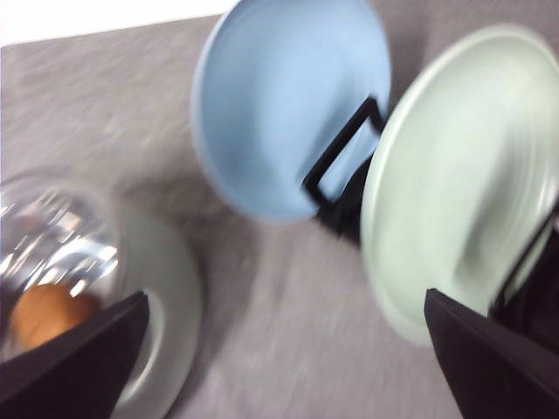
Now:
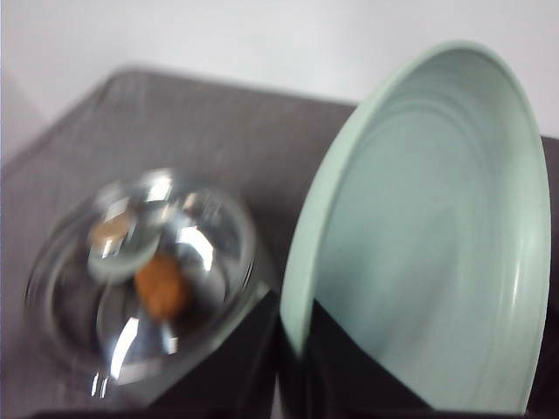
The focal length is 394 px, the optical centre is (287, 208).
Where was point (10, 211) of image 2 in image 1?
out of view
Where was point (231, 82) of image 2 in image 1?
[110, 27]
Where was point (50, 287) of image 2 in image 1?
out of view
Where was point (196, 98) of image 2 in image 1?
[74, 59]
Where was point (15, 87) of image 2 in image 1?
out of view
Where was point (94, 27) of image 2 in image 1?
out of view
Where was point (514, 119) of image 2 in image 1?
out of view
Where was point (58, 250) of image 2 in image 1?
out of view
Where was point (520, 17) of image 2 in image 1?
out of view
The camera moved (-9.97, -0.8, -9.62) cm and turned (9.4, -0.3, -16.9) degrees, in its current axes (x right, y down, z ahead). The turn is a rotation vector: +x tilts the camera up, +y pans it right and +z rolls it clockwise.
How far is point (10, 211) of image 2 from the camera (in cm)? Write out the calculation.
In image 1: out of view, so can't triangulate
Depth: about 69.4 cm
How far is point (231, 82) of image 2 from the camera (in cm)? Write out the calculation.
In image 1: (110, 27)
Lens distortion: small
With the camera's turn undone = (110, 27) rotated by (-9.4, 0.3, 16.9) degrees = (171, 61)
Shift in x = 171 - 231 = -60 px
Pixels from centre = 171 - 287 = -116 px
Depth = (focal length * move right - pixels from centre * move ahead) / shift = (394 * (-9.97) - (-116) * (-9.62)) / (-60) = (-3928.18 - 1115.92) / (-60) = -5044.1 / (-60) = 84.1 cm
